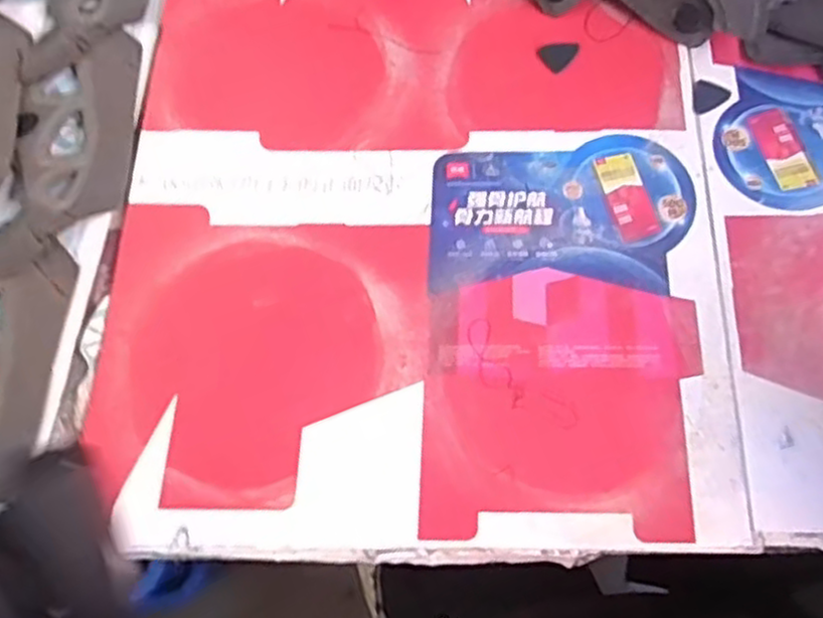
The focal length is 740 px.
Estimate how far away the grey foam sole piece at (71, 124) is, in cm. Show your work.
Endpoints: (126, 32), (35, 236)
Physical span ≈ 15.7 cm
Span in pixels = √((126 - 35)² + (236 - 32)²) = 223 px
Distance from the camera = focal length · physical span / span in pixels = 740 · 15.7 / 223 = 52.1 cm
